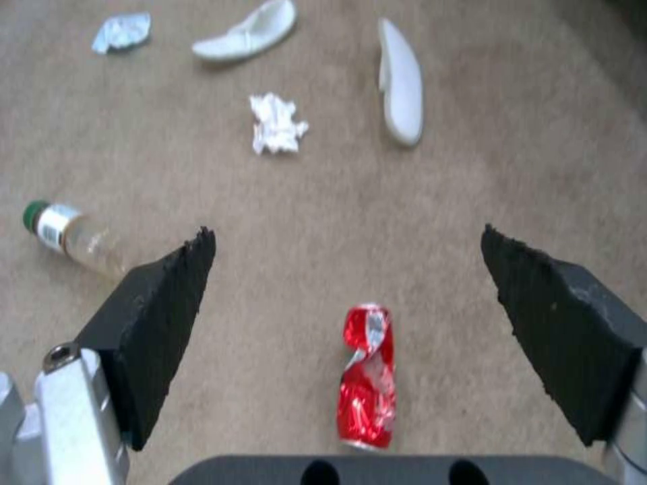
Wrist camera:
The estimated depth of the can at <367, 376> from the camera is 35 centimeters.
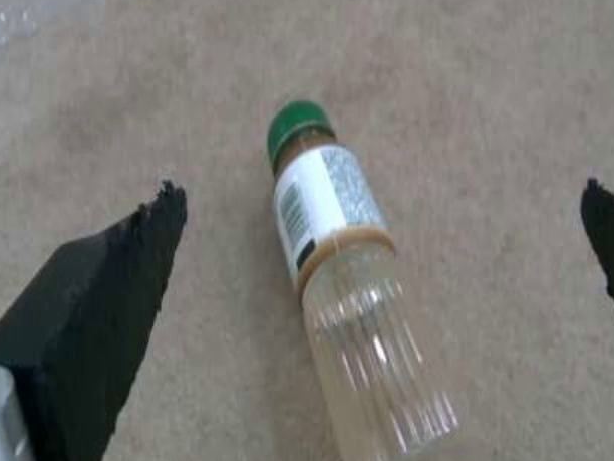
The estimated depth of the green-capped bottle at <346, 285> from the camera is 22 centimeters.
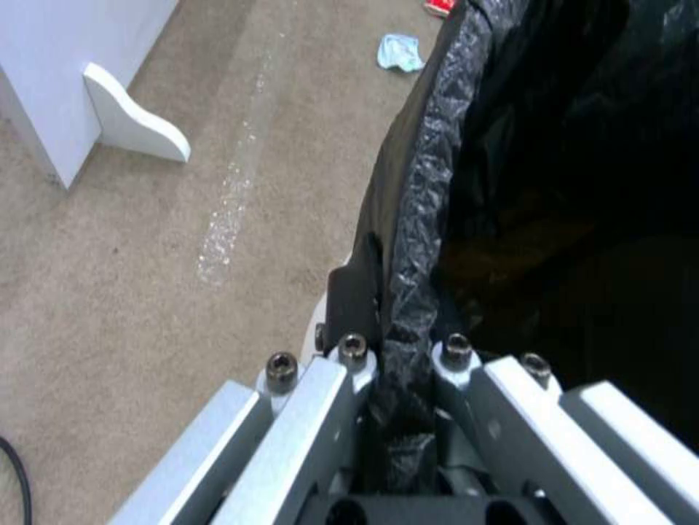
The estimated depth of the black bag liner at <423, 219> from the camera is 10 centimeters.
